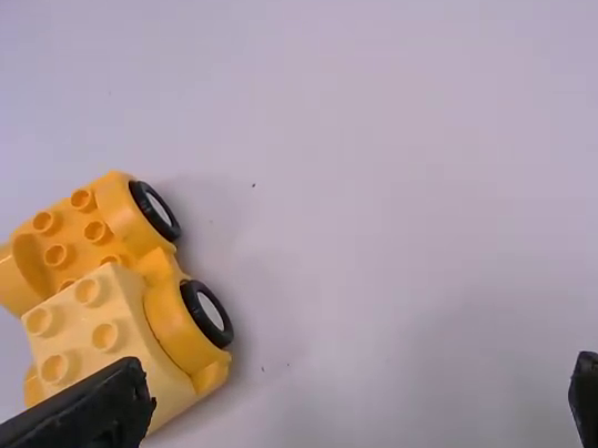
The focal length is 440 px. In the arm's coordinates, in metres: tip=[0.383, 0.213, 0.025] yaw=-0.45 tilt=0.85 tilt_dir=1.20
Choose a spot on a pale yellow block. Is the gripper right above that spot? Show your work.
Pale yellow block: pixel (92, 325)
Where the gripper would land: (376, 388)
Offset right in the picture ≈ -0.083 m
Offset up in the picture ≈ 0.017 m
Picture right, in the arm's axes = (cos(yaw), sin(yaw)) = (cos(-0.45), sin(-0.45)) = (0.900, -0.435)
Picture up, in the arm's axes = (-sin(yaw), cos(yaw)) = (0.435, 0.900)
Move = offset right × picture right + offset up × picture up = -0.083 × (0.900, -0.435) + 0.017 × (0.435, 0.900) = (-0.067, 0.051) m
Goal = tip + move = (0.383, 0.213) + (-0.067, 0.051) = (0.316, 0.264) m
Distance to move = √((-0.067)² + 0.051²) = 0.084 m
Lined up (within 0.02 m)? 0.084 ≥ 0.02, so no
